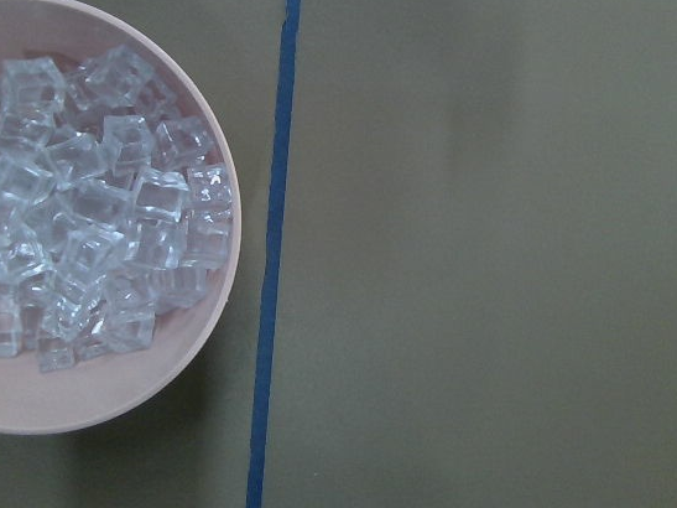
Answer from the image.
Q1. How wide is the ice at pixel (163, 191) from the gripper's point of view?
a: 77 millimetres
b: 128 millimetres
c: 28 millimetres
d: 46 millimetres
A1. c: 28 millimetres

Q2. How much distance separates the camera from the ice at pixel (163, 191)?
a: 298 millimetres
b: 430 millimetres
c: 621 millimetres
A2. a: 298 millimetres

